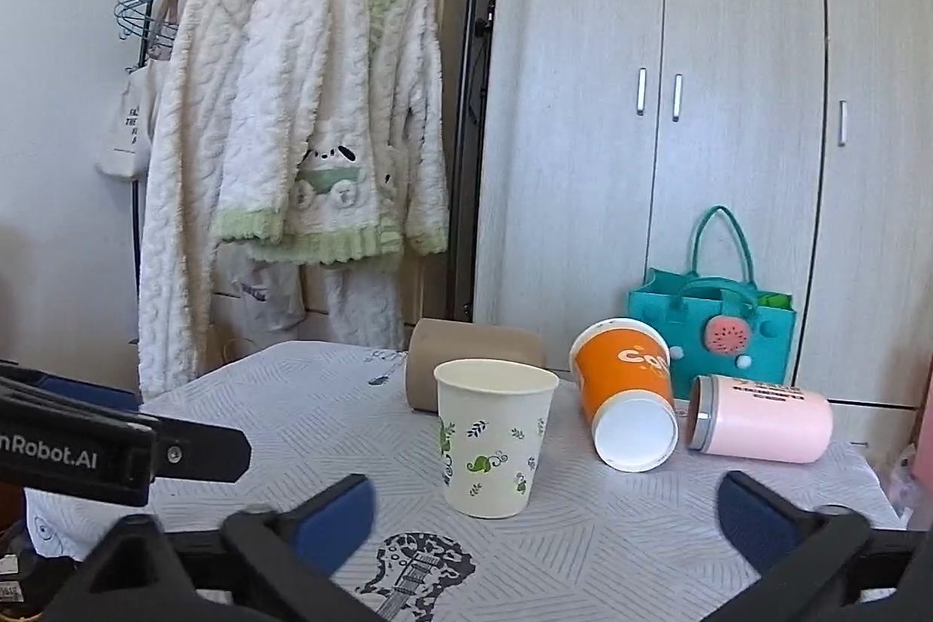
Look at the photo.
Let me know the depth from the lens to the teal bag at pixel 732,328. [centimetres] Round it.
~89 cm
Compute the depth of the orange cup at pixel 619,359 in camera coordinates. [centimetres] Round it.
~42 cm
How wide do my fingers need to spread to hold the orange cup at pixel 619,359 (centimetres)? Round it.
~7 cm
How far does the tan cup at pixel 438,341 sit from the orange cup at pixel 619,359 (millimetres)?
~138 mm
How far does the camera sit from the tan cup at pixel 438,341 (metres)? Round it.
~0.43 m
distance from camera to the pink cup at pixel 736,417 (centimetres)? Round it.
~40 cm
